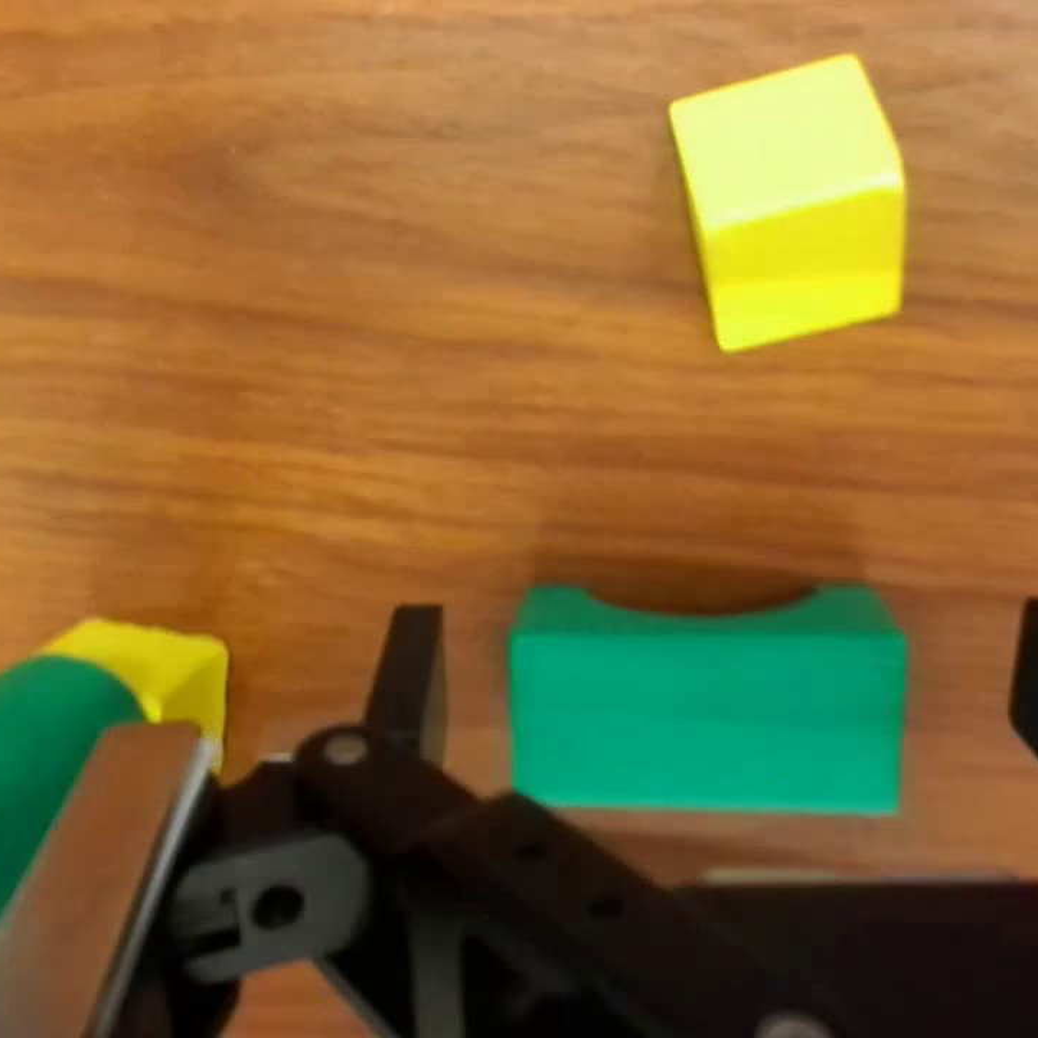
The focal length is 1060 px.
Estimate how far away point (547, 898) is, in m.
0.084
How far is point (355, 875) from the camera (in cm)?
10.8
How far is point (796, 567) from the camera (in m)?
0.184
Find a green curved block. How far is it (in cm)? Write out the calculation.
Position in the image: (682, 711)
Endpoints: (511, 699), (904, 699)
Apparent size = 904 - 511 = 393 px
Physical size ≈ 5.8 cm
Distance from the camera = focal length · physical size / apparent size = 1060 · 5.8 / 393 = 15.6 cm
